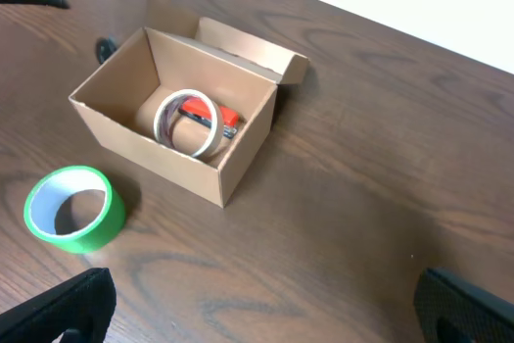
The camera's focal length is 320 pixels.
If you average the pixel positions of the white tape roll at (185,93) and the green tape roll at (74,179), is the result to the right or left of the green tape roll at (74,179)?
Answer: Right.
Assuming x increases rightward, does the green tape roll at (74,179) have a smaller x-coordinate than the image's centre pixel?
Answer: Yes.
